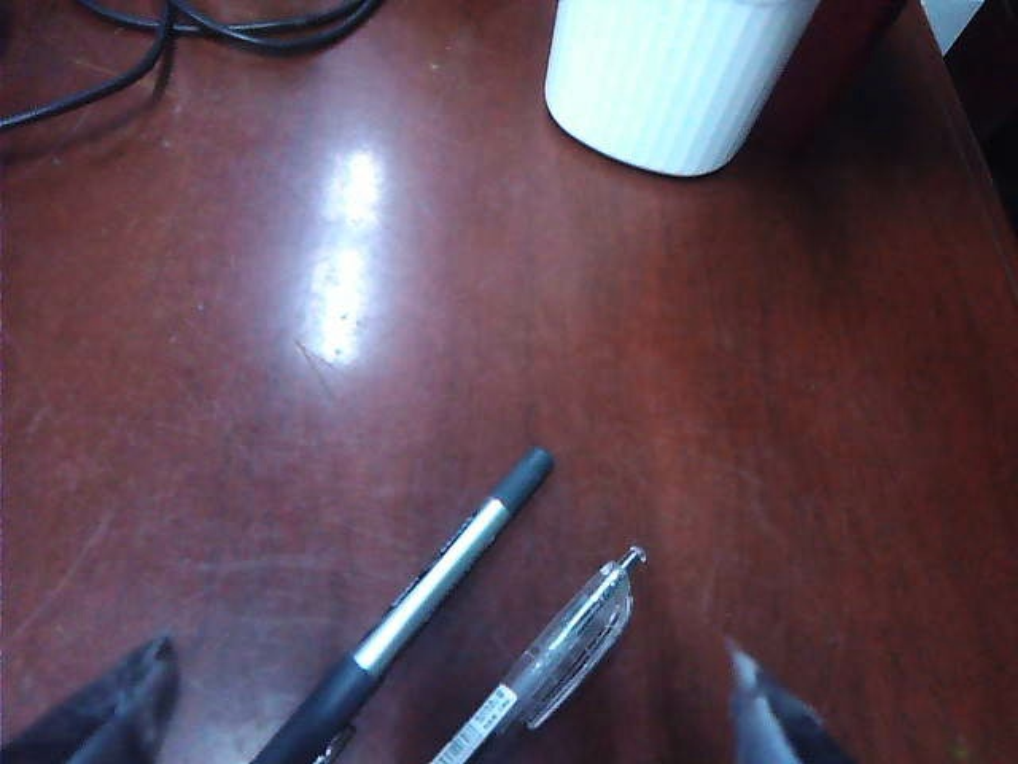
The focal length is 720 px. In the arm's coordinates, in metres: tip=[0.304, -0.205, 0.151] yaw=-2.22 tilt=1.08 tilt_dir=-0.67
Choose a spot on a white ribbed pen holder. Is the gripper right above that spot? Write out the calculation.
White ribbed pen holder: at (678, 78)
Going straight down, the gripper lands at: (461, 757)
Offset right in the image ≈ 0.062 m
Offset up in the image ≈ 0.210 m
Image right, in the arm's axes = (cos(yaw), sin(yaw)) = (cos(-2.22), sin(-2.22)) = (-0.605, -0.797)
Image up, in the arm's axes = (-sin(yaw), cos(yaw)) = (0.797, -0.605)
Move = offset right × image right + offset up × image up = 0.062 × (-0.605, -0.797) + 0.210 × (0.797, -0.605) = (0.130, -0.176) m
New position = tip + move = (0.304, -0.205) + (0.130, -0.176) = (0.434, -0.381) m
Distance to move = √(0.130² + (-0.176)²) = 0.219 m
Lined up (within 0.02 m)? 0.219 ≥ 0.02, so no
